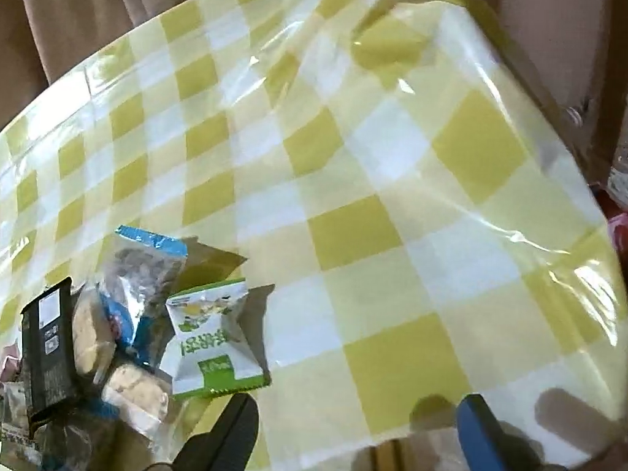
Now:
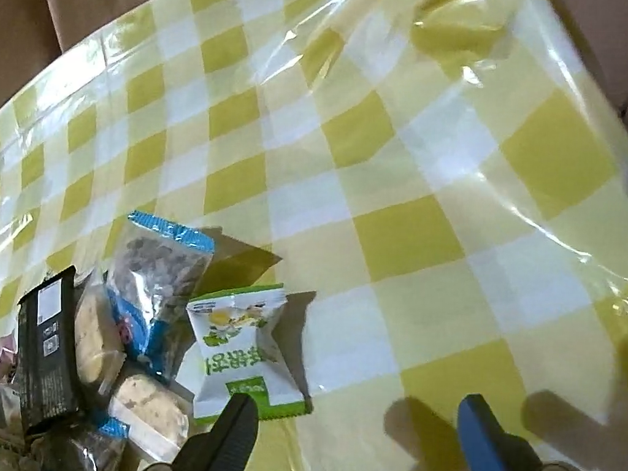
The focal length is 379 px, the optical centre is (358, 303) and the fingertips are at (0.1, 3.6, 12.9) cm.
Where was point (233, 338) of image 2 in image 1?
[203, 324]
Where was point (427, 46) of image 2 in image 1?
[366, 62]
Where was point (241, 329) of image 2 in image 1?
[209, 316]
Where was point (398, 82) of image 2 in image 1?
[344, 96]
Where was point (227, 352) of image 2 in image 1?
[198, 336]
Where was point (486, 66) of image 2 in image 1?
[416, 74]
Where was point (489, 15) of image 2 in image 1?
[414, 28]
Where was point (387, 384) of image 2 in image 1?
[334, 357]
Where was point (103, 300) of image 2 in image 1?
[96, 302]
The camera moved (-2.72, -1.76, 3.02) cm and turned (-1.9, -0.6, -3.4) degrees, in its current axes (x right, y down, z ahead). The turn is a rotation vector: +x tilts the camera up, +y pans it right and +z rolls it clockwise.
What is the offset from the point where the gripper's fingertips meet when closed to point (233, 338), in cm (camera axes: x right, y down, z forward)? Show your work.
Same point in image 1: (203, 324)
Lens distortion: small
Without the rotation = (203, 324) rotated by (1.9, 0.6, 3.4) degrees = (207, 302)
Parallax in y = 302 - 338 = -36 px
Pixels from centre = 302 - 303 = -1 px
Depth = (focal length * move down - pixels from centre * move ahead) / parallax = (379 * (-1.76) - (-1) * 3.02) / (-36) = (-667.04 - (-3.02)) / (-36) = -664.02 / (-36) = 18.4 cm
Right of the camera ≈ -6.4 cm
Down from the camera ≈ 1.8 cm
Offset = (right, down, depth) - fingertips = (-6.4, 1.8, 18.4) - (0.1, 3.6, 12.9) = (-6.5, -1.8, 5.5) cm
Between the fingers? no
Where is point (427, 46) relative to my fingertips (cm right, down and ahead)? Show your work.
Same point in image 1: (366, 62)
Lens distortion: too large to triangulate
Depth by eye ≈ 21.5 cm
Right of the camera ≈ 4.7 cm
Down from the camera ≈ -17.7 cm
Offset = (right, down, depth) - fingertips = (4.7, -17.7, 21.5) - (0.1, 3.6, 12.9) = (4.6, -21.3, 8.6) cm
Between the fingers? no
